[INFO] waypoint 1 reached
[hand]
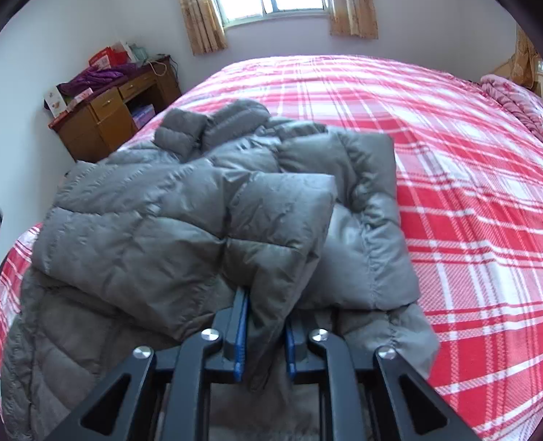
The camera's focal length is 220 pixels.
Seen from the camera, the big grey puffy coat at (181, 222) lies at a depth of 0.142 m.
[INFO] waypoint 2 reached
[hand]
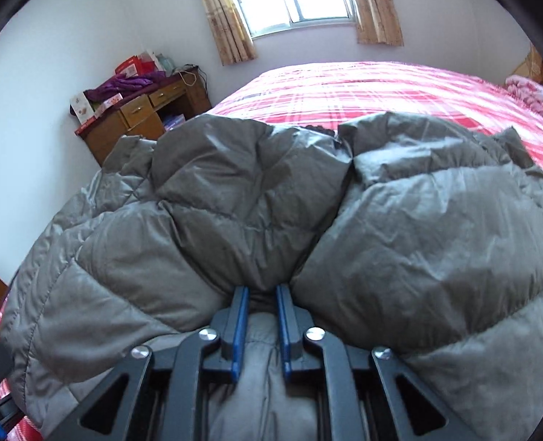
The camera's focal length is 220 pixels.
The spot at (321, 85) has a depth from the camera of 0.481 m.
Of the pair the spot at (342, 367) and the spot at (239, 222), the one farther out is the spot at (239, 222).
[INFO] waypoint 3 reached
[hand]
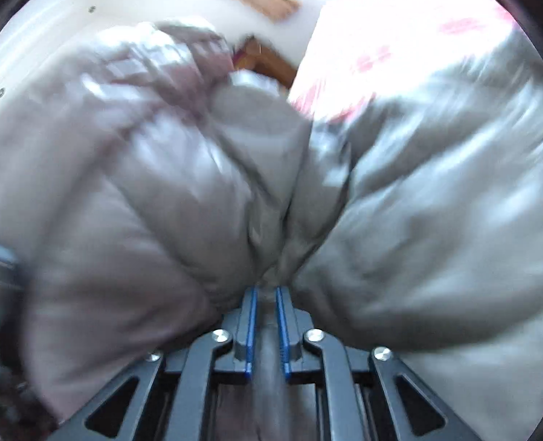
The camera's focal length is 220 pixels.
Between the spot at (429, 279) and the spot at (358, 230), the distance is 0.038 m.
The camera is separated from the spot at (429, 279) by 0.062 m.
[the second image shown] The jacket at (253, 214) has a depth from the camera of 0.125 m.
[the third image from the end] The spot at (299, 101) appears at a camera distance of 0.388 m.
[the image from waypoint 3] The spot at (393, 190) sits 0.088 m from the camera.
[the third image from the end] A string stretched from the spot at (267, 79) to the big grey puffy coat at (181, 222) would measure 0.591 m.
